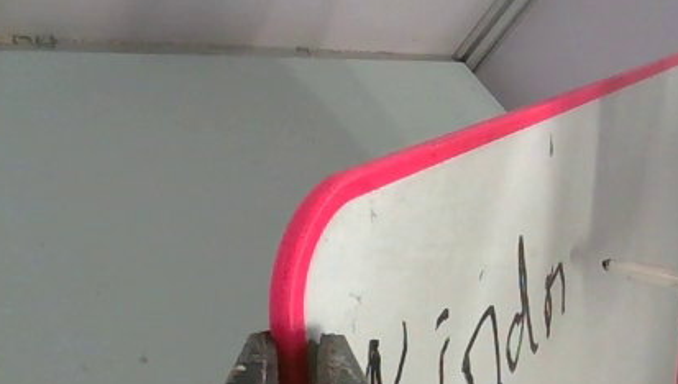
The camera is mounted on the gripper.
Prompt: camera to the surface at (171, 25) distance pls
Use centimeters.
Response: Its depth is about 60.4 centimeters.

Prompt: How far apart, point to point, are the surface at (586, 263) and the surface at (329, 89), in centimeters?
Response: Best guess: 42.8 centimeters.

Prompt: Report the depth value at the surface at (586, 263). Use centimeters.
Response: Around 28.4 centimeters.

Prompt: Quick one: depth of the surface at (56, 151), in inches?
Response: 17.8 inches or so.

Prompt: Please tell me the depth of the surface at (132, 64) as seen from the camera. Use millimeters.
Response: Looks like 557 millimeters.

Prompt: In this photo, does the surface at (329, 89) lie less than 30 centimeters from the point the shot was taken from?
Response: Nope

